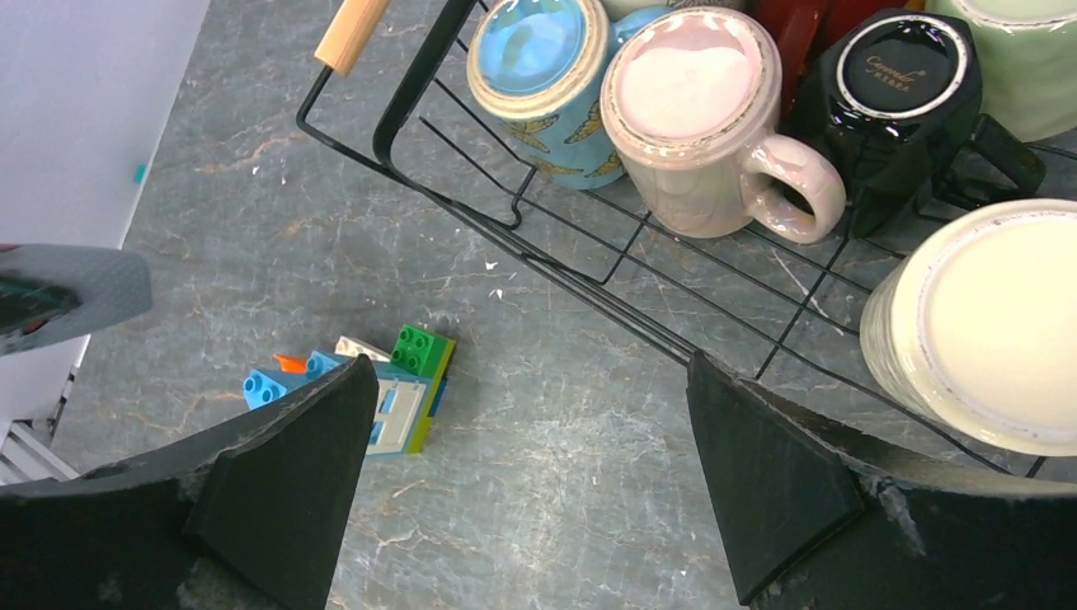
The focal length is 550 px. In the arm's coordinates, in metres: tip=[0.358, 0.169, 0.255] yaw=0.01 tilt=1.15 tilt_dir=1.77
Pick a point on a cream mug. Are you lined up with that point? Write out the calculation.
Cream mug: at (970, 311)
Going straight down, the gripper lands at: (675, 405)
Gap right in the picture ≈ 0.138 m
Gap up in the picture ≈ 0.030 m
Picture right, in the arm's axes = (cos(yaw), sin(yaw)) = (cos(0.01), sin(0.01)) = (1.000, 0.010)
Picture up, in the arm's axes = (-sin(yaw), cos(yaw)) = (-0.010, 1.000)
Move = gap right * picture right + gap up * picture up = 0.138 * (1.000, 0.010) + 0.030 * (-0.010, 1.000) = (0.138, 0.031) m
New position = tip + move = (0.358, 0.169) + (0.138, 0.031) = (0.496, 0.200) m
Length of the move = sqrt(0.138^2 + 0.031^2) = 0.141 m
Lined up (within 0.02 m)? 0.141 >= 0.02, so no
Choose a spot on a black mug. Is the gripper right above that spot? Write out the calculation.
Black mug: at (888, 115)
Going straight down, the gripper lands at: (675, 405)
Gap right in the picture ≈ 0.116 m
Gap up in the picture ≈ 0.110 m
Picture right, in the arm's axes = (cos(yaw), sin(yaw)) = (cos(0.01), sin(0.01)) = (1.000, 0.010)
Picture up, in the arm's axes = (-sin(yaw), cos(yaw)) = (-0.010, 1.000)
Move = gap right * picture right + gap up * picture up = 0.116 * (1.000, 0.010) + 0.110 * (-0.010, 1.000) = (0.115, 0.111) m
New position = tip + move = (0.358, 0.169) + (0.115, 0.111) = (0.473, 0.280) m
Length of the move = sqrt(0.115^2 + 0.111^2) = 0.160 m
Lined up (within 0.02 m)? 0.160 >= 0.02, so no
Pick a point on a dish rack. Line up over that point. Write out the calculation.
Dish rack: at (749, 298)
Going straight down, the gripper lands at: (675, 405)
Gap right in the picture ≈ 0.054 m
Gap up in the picture ≈ 0.068 m
Picture right, in the arm's axes = (cos(yaw), sin(yaw)) = (cos(0.01), sin(0.01)) = (1.000, 0.010)
Picture up, in the arm's axes = (-sin(yaw), cos(yaw)) = (-0.010, 1.000)
Move = gap right * picture right + gap up * picture up = 0.054 * (1.000, 0.010) + 0.068 * (-0.010, 1.000) = (0.053, 0.069) m
New position = tip + move = (0.358, 0.169) + (0.053, 0.069) = (0.411, 0.238) m
Length of the move = sqrt(0.053^2 + 0.069^2) = 0.087 m
Lined up before the move (within 0.02 m)? 0.087 >= 0.02, so no
